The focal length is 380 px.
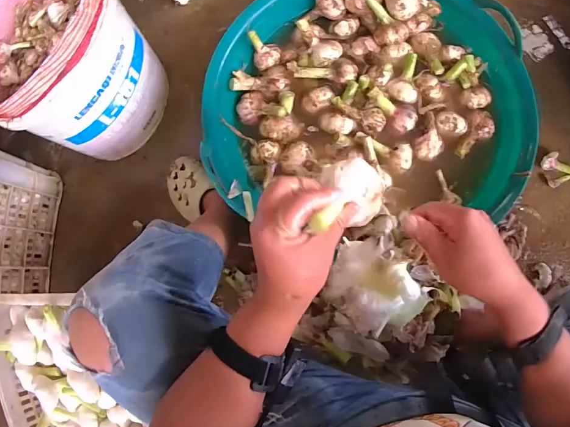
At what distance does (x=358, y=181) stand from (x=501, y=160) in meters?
0.392

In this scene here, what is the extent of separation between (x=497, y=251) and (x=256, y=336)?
21.7cm

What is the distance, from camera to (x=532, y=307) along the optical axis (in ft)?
0.866

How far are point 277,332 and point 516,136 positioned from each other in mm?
513

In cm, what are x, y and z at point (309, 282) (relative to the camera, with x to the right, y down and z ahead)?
(1.9, 5.6, 30.6)

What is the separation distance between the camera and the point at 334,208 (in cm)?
30.3

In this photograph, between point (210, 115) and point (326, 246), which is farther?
point (210, 115)

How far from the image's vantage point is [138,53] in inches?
24.33

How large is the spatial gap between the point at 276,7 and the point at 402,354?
2.066ft

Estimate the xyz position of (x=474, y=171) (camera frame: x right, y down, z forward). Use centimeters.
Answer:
(31.9, -7.0, 57.8)

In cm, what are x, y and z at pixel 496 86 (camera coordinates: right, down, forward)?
(37.6, -23.3, 57.7)

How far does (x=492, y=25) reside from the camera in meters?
0.538

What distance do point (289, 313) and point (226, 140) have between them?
37.6cm

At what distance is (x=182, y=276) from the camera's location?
42.4cm

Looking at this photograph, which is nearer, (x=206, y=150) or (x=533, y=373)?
(x=533, y=373)

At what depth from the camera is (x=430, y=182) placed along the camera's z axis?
58.5 cm

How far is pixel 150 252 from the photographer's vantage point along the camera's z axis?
0.430 meters

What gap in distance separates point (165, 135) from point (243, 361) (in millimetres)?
581

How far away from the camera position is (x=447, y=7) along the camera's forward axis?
1.918ft

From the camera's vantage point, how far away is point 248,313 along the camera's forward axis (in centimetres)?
30.7
